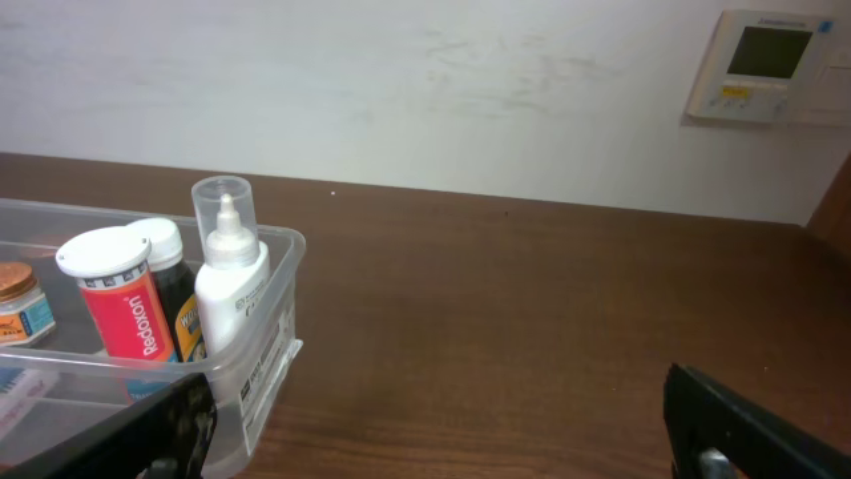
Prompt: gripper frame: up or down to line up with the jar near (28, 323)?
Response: Down.

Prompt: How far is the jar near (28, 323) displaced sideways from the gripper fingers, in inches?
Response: Left 11.4 in.

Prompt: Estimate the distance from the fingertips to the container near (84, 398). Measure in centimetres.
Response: 21.7 cm.

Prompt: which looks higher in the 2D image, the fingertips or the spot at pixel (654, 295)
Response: The spot at pixel (654, 295).

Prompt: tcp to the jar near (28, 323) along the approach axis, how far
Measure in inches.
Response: 7.3 in.

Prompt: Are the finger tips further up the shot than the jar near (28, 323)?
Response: No.

